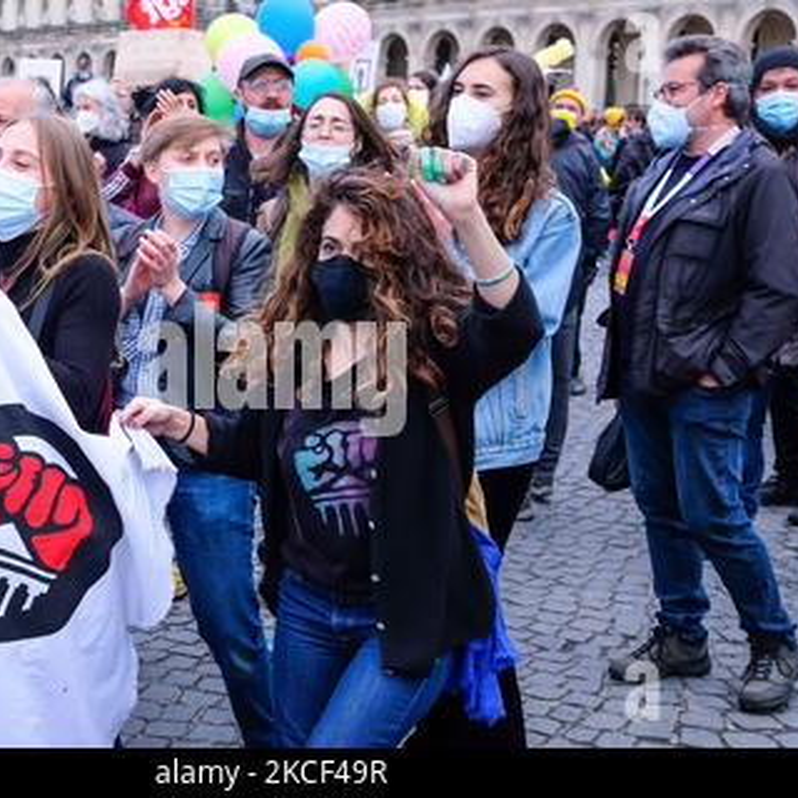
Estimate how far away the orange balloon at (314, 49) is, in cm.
1004.3
